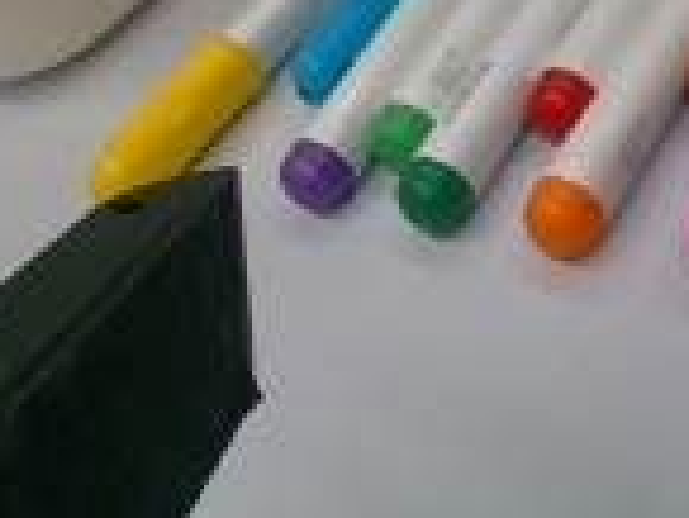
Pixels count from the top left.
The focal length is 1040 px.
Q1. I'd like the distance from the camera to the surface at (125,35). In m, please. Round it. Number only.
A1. 0.30

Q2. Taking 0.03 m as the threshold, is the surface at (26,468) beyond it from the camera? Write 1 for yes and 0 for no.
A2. 1

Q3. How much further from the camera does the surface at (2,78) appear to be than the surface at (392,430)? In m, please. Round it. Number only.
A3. 0.11

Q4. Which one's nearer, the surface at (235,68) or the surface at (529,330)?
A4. surface at (529,330)

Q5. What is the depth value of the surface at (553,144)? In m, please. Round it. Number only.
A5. 0.21

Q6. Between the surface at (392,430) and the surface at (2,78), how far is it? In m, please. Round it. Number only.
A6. 0.17

